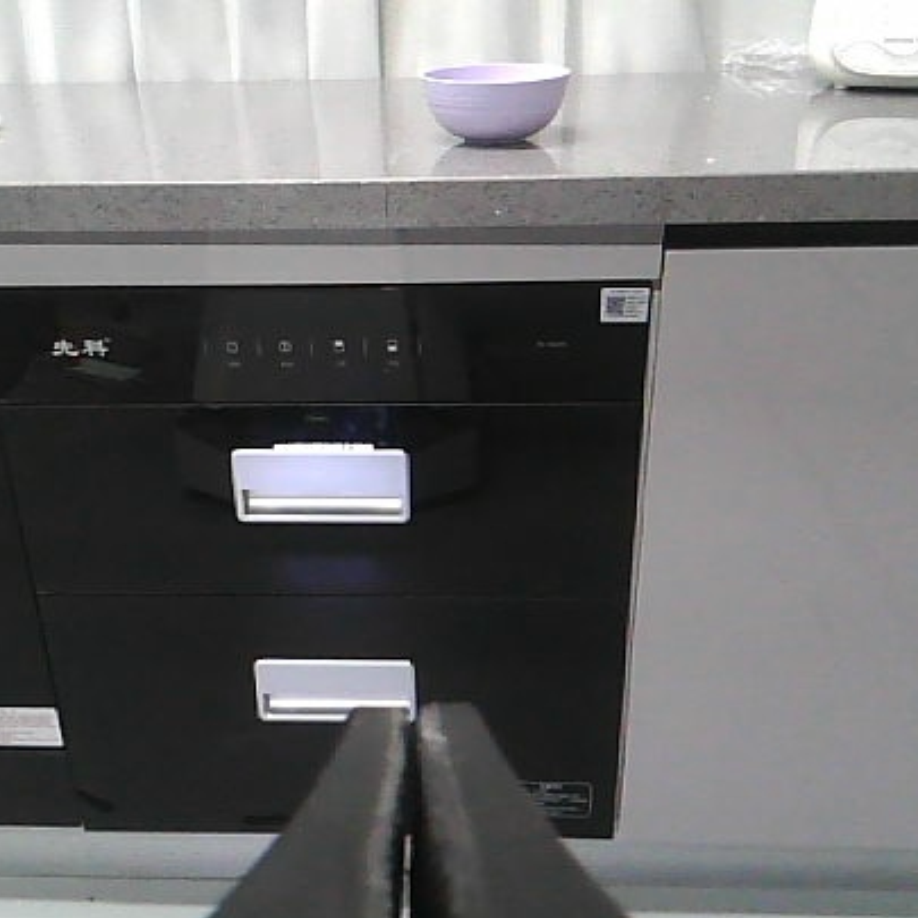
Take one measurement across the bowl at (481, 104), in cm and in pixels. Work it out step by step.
Real size ~ 11.3 cm
Edge pixels: (429, 104), (558, 104)
Size in the image = 558 - 429 = 129 px
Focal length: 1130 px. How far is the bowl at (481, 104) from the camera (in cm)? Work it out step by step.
Distance = focal length * real size / size in the image = 1130 * 11.3 / 129 = 99.0 cm
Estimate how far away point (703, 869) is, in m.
1.26
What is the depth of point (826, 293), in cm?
93.3
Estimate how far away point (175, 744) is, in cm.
121.5
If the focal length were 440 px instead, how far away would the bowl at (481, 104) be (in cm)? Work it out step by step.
Distance = focal length * real size / size in the image = 440 * 11.3 / 129 = 38.5 cm
